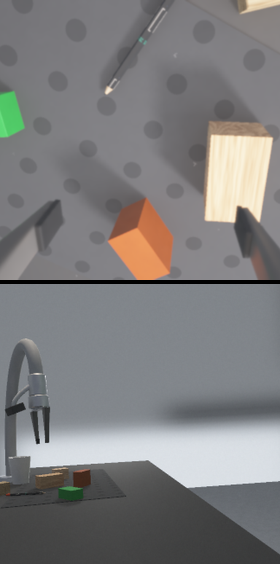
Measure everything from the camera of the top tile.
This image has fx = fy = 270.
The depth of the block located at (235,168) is 21.6 cm.
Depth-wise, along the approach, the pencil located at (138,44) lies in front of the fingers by 13.8 cm.
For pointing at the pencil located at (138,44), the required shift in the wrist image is up.
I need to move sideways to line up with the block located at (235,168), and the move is 5.8 cm to the right.
